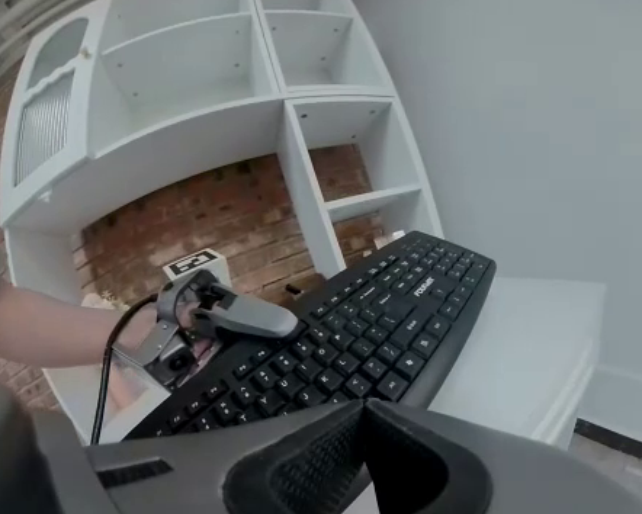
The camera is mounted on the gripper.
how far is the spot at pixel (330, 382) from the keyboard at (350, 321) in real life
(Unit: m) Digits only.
0.060
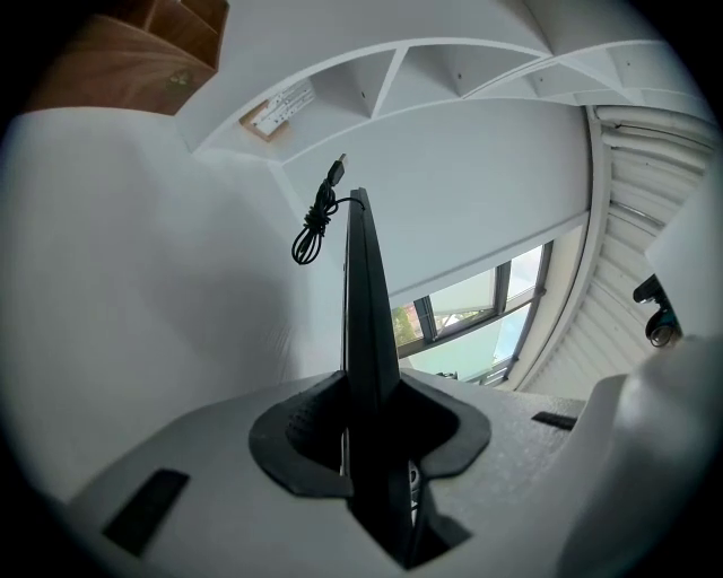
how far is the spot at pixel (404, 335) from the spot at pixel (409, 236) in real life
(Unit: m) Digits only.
1.244
